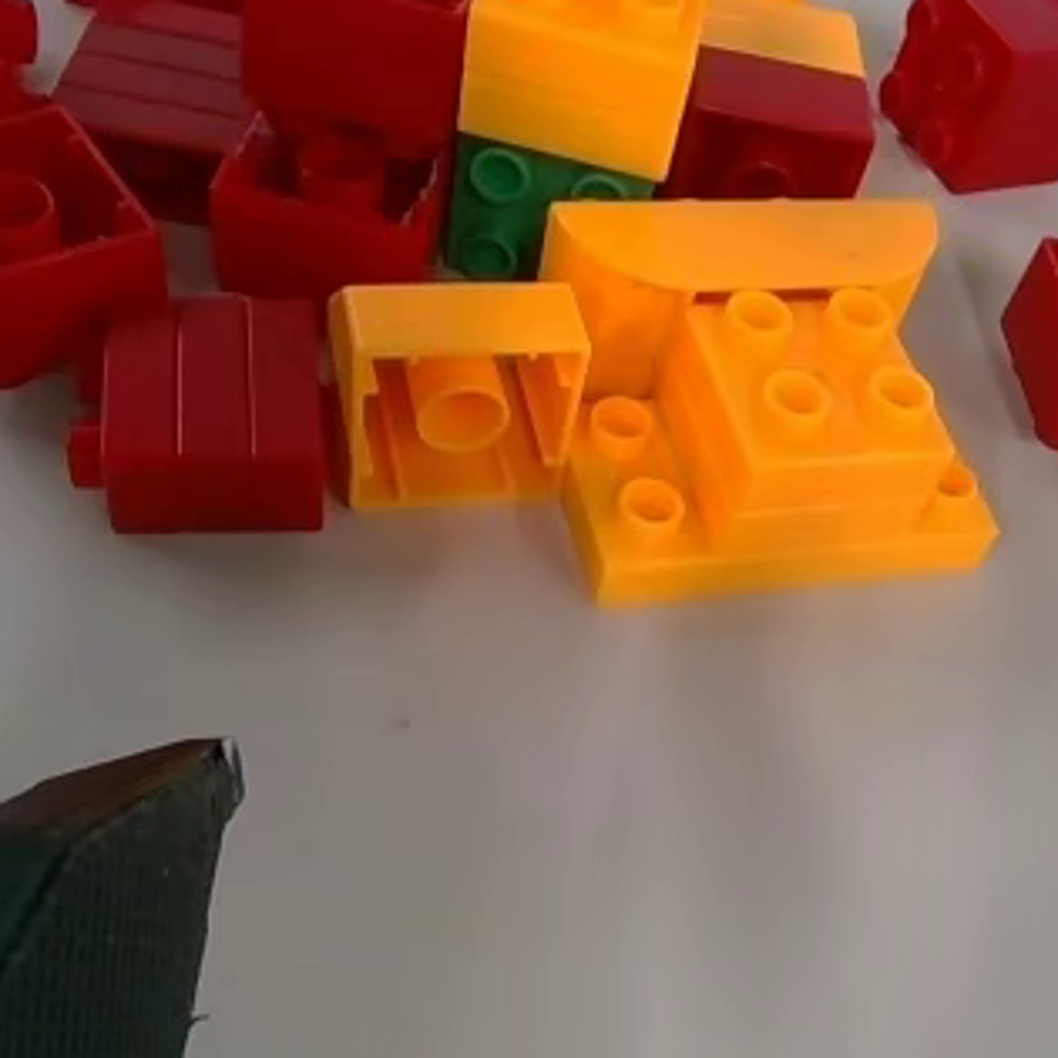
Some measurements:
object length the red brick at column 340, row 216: 3.2 centimetres
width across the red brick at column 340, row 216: 2.2 centimetres
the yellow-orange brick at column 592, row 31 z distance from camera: 18.0 centimetres
